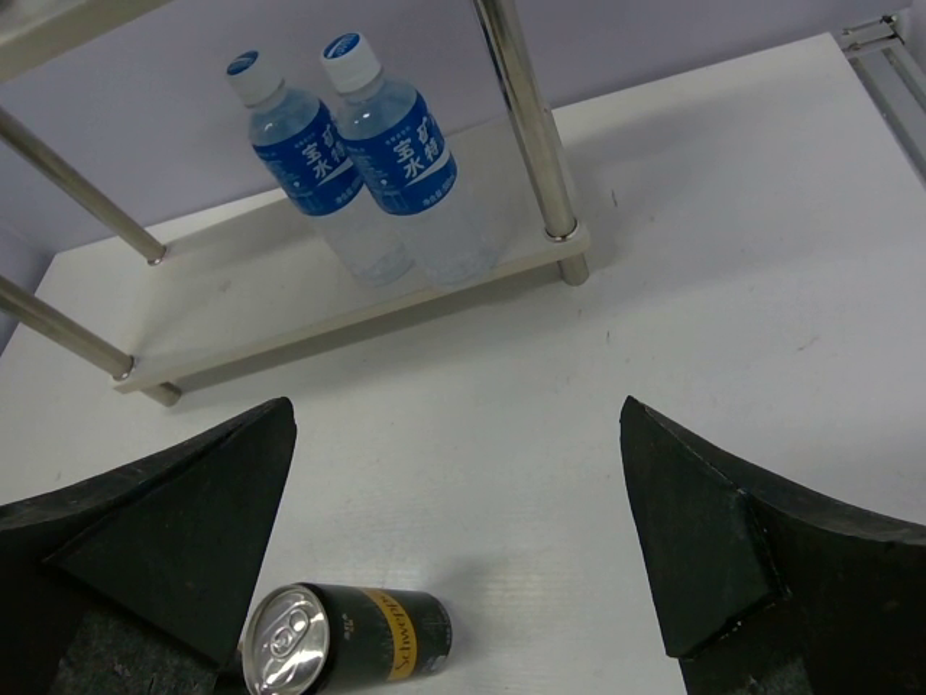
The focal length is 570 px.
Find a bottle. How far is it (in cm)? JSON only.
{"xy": [297, 144], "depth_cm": 39.3}
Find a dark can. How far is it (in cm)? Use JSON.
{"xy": [316, 637], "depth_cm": 28.2}
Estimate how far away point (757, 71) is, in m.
0.592
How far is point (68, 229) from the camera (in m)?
0.853
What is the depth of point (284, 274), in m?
0.571
